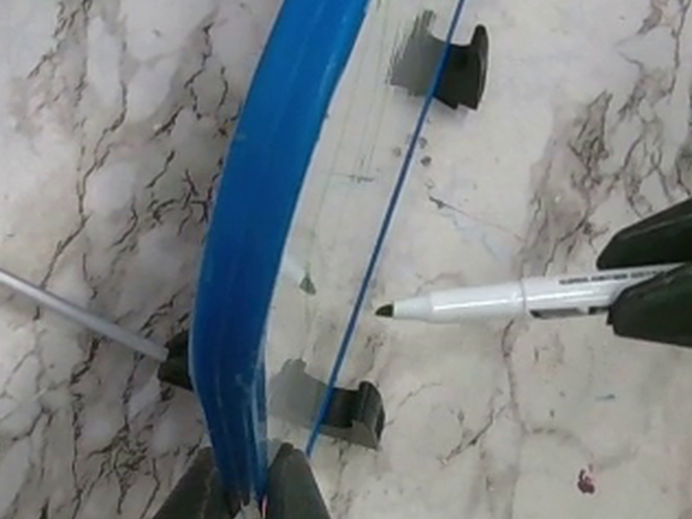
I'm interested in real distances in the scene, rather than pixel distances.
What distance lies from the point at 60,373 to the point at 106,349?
1.6 centimetres

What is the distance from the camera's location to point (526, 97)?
364 millimetres

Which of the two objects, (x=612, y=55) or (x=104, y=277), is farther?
(x=612, y=55)

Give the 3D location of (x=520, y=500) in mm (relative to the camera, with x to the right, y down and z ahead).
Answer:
(63, 88, 310)

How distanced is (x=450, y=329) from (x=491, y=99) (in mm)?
99

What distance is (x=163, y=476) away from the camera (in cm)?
25.4

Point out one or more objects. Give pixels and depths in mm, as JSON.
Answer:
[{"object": "whiteboard", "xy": [296, 88], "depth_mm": 88}]

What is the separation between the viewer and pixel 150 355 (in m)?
0.263

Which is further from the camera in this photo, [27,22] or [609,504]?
[609,504]

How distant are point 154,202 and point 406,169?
0.320ft

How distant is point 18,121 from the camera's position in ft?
0.874

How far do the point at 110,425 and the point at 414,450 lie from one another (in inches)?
4.18

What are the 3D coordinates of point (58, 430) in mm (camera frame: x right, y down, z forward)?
(-85, 50, 245)

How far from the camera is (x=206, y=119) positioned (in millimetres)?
296

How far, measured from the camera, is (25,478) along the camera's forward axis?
237mm

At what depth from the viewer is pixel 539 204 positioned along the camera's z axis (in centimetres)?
35.2

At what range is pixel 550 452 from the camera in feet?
1.056

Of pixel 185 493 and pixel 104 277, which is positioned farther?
pixel 104 277
